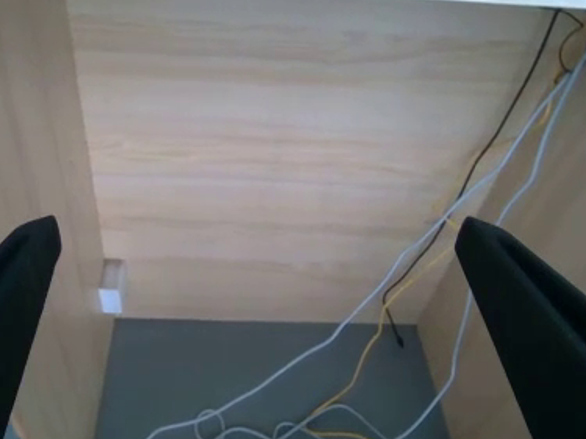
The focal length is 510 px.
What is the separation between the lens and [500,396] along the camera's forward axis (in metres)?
0.970

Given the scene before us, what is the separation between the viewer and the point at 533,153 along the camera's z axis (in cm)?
91.9

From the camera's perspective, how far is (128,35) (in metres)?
0.742

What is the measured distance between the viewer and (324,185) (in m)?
0.969

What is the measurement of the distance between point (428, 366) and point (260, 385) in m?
0.378

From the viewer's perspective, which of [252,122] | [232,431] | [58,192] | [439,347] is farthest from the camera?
[439,347]

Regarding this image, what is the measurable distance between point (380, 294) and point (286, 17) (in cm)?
63.7

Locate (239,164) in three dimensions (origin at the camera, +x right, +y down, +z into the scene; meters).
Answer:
(-0.091, -0.091, 0.917)

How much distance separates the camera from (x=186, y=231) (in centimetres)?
99.9

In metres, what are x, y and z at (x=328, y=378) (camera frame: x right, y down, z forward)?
(0.076, 0.342, 1.135)

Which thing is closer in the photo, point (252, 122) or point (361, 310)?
point (252, 122)

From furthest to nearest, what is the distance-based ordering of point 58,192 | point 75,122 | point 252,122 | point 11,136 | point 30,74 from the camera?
1. point 252,122
2. point 75,122
3. point 58,192
4. point 30,74
5. point 11,136

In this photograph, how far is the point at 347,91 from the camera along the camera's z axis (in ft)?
2.798

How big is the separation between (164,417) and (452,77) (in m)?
0.795

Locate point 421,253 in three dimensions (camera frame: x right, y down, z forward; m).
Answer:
(0.254, 0.073, 1.108)

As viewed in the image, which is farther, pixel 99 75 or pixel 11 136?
pixel 99 75

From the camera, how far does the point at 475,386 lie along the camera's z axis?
1.040 meters

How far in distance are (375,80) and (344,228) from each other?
12.02 inches

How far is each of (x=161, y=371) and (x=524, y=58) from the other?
0.853 meters

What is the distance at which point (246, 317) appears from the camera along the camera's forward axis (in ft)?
3.915

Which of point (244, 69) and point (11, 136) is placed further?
point (244, 69)

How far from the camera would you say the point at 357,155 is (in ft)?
3.077

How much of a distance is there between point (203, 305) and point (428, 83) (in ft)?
2.060
